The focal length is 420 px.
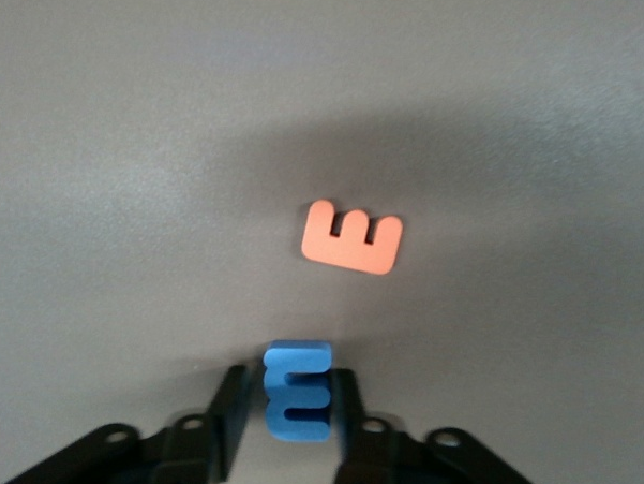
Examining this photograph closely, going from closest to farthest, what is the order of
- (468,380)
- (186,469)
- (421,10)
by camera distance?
(186,469) < (421,10) < (468,380)

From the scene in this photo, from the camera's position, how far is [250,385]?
15.5cm

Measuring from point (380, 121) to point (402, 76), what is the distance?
1.6 centimetres

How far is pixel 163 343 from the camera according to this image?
0.154 m

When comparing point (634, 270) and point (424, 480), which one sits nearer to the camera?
point (424, 480)

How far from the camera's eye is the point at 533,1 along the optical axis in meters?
0.133

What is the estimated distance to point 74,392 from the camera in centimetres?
15.8

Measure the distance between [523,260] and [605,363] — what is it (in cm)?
5.1

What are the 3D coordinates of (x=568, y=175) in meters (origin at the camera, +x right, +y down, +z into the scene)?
(0.084, -0.023, 0.142)

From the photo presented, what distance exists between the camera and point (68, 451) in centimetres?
10.2

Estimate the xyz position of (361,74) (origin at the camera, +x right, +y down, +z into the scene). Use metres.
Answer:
(0.013, -0.055, 0.138)

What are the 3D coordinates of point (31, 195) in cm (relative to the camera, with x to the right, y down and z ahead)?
(-10.3, -1.6, 14.5)

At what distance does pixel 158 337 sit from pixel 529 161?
0.147m

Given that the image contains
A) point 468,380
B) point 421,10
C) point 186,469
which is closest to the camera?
point 186,469

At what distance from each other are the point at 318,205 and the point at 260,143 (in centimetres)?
2.9

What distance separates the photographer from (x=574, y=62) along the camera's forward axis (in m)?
0.136

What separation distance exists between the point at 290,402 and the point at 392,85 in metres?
0.116

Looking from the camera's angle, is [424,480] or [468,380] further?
[468,380]

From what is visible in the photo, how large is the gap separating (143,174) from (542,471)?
0.614 ft

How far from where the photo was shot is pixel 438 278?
14.9 cm

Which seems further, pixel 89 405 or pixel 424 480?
pixel 89 405

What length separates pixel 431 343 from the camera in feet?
0.500

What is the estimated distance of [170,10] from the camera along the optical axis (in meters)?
0.135
